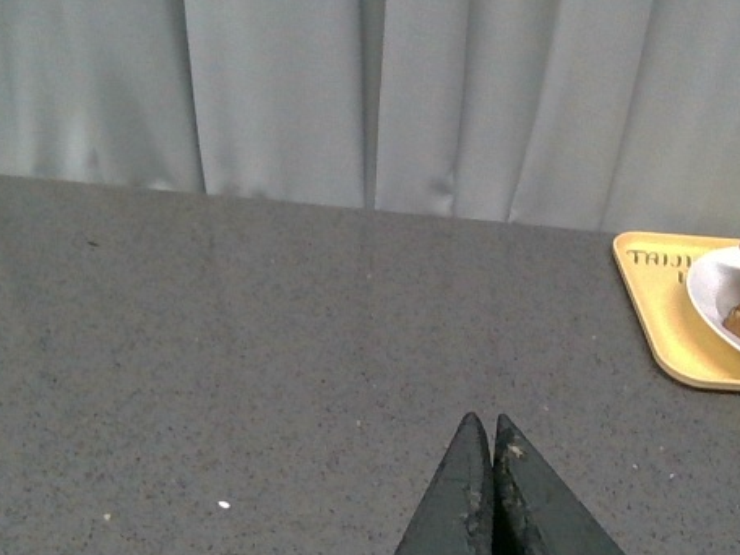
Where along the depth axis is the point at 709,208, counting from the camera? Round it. It's about 65 cm away.
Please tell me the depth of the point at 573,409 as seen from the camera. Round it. Roughly 45 cm from the viewpoint.
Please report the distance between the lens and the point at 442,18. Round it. It's about 59 cm away.
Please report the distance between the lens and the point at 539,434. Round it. The point at 539,434 sits about 43 cm away.
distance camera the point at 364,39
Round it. Looks like 63 cm.
